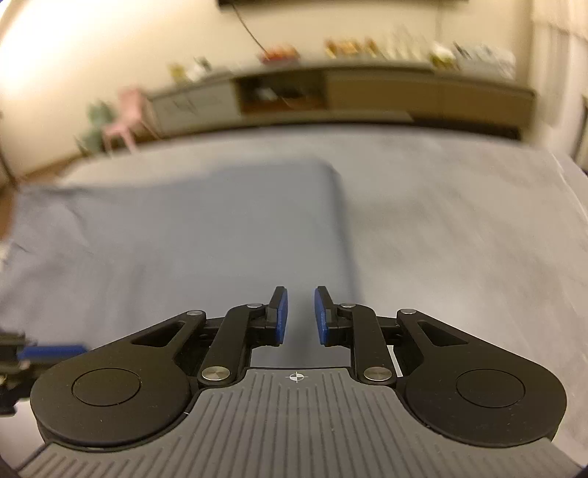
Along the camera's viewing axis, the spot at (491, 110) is 103 centimeters out.
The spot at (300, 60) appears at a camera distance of 129 centimeters.
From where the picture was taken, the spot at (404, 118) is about 121 centimeters away.
